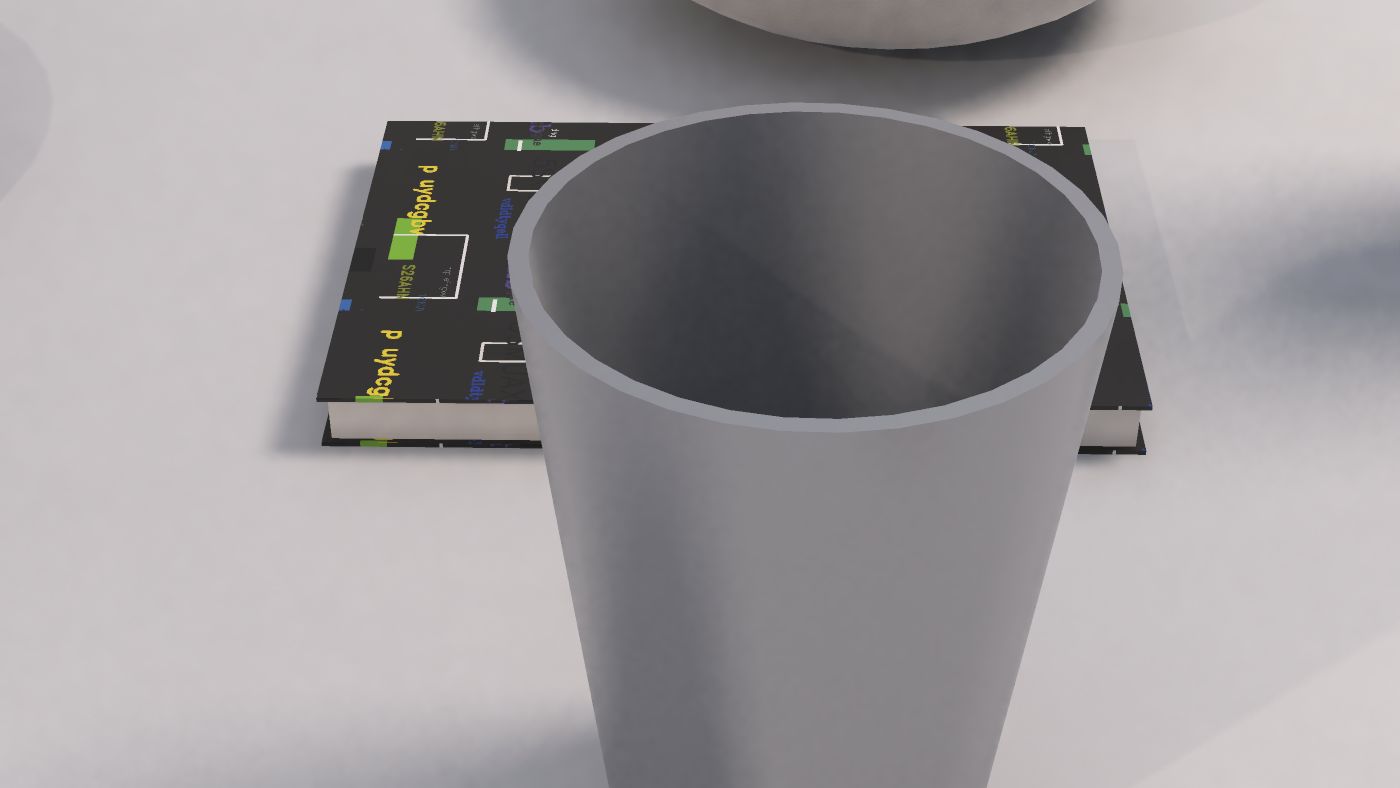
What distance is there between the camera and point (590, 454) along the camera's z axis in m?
0.320

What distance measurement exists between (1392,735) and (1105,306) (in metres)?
0.138

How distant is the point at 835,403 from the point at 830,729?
72 millimetres

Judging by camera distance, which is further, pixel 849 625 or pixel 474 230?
pixel 474 230

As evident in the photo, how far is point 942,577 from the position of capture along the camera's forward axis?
32.2 centimetres

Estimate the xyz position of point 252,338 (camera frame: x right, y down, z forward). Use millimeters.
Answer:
(-100, -12, 518)

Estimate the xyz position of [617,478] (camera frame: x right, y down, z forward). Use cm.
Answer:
(-1.1, 1.2, 31.8)

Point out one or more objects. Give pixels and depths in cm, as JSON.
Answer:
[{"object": "cup", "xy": [808, 531], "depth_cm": 31.0}]

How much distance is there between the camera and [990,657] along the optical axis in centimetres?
34.4

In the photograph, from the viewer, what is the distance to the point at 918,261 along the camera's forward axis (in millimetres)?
374

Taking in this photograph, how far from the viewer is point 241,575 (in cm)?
45.1

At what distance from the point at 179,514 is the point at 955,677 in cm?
19.2

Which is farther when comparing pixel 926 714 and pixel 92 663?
pixel 92 663

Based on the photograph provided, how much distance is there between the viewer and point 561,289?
13.85 inches

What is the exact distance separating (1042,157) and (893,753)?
247 millimetres

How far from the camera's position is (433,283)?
1.684ft

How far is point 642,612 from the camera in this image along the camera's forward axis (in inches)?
13.14

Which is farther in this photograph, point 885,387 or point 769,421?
point 885,387
